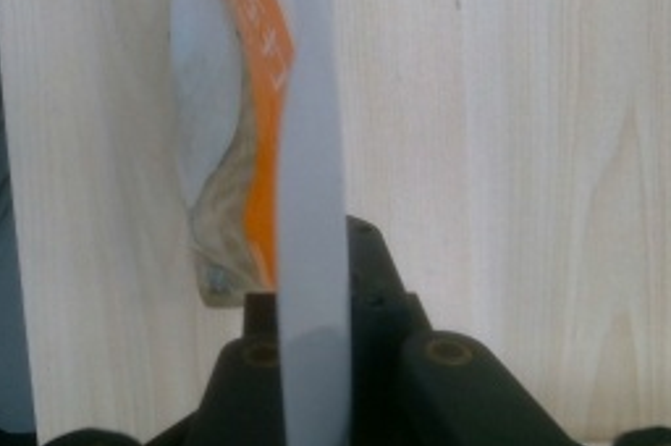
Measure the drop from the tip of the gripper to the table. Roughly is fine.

0.13m

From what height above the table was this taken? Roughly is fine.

0.24m

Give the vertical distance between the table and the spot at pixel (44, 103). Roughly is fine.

0.00m

